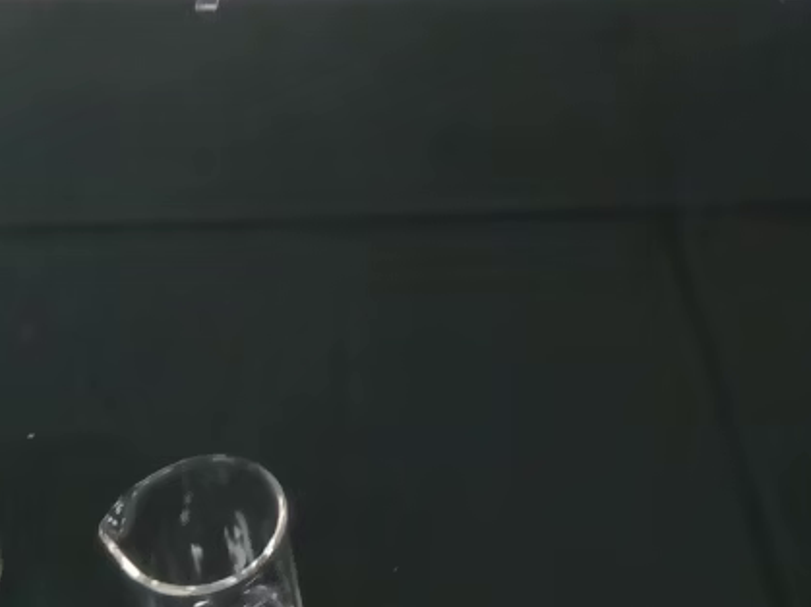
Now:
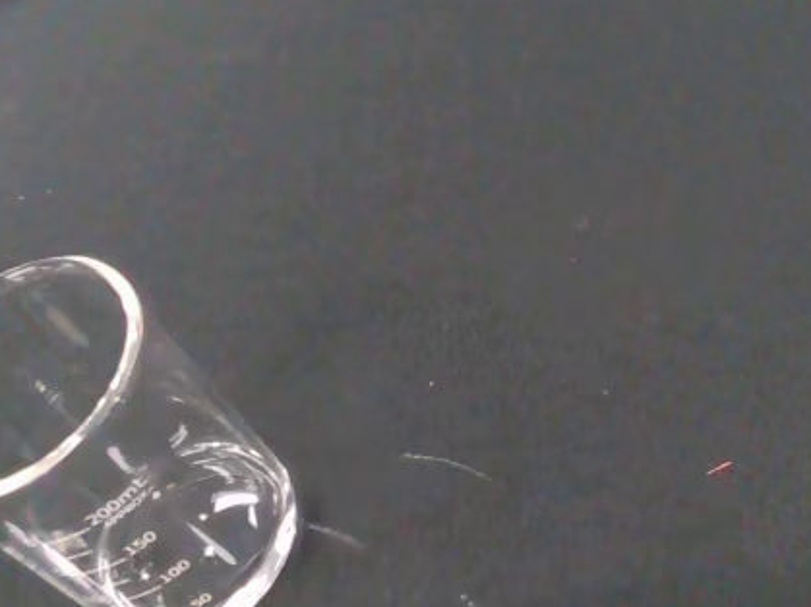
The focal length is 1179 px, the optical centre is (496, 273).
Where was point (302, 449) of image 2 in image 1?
[314, 602]
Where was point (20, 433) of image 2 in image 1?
[159, 561]
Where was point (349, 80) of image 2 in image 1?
[339, 348]
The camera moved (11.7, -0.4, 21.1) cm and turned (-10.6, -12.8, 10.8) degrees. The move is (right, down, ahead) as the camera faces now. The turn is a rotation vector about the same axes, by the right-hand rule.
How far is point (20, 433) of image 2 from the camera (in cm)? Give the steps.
Same point in image 1: (159, 561)
Lens distortion: small
With the camera's turn undone = (159, 561) rotated by (10.6, 12.8, -10.8) degrees = (472, 362)
Shift in x = 472 - 20 = 452 px
Pixels from centre = 472 - 496 = -24 px
Depth = (focal length · move right - pixels from centre · move ahead) / shift = (1179 · 11.7 - (-24) · 21.1) / 452 = (13794.3 - (-506.4)) / 452 = 14300.7 / 452 = 31.6 cm
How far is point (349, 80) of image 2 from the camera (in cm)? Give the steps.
Same point in image 1: (339, 348)
Lens distortion: small
With the camera's turn undone = (339, 348) rotated by (10.6, 12.8, -10.8) degrees = (599, 133)
Shift in x = 599 - 349 = 250 px
Pixels from centre = 599 - 496 = 103 px
Depth = (focal length · move right - pixels from centre · move ahead) / shift = (1179 · 11.7 - 103 · 21.1) / 250 = (13794.3 - 2173.3) / 250 = 11621 / 250 = 46.5 cm
